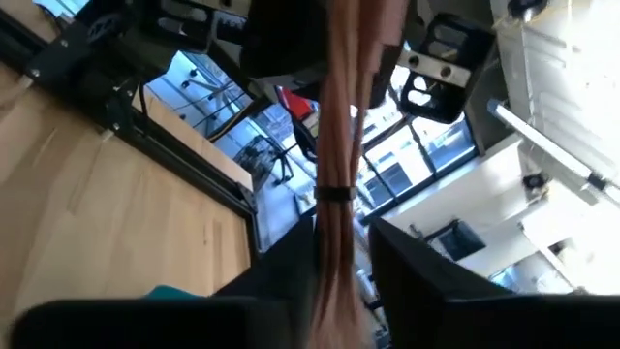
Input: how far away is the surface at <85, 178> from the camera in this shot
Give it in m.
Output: Depth: 0.386m.
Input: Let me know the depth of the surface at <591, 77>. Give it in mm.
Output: Its depth is about 2769mm.
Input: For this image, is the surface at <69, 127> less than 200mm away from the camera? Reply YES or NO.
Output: NO
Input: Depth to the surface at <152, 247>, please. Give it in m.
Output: About 0.414m.
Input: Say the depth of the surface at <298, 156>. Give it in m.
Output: The depth is 3.946m.
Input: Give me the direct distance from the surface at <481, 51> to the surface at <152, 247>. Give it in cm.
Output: I get 42.5cm.
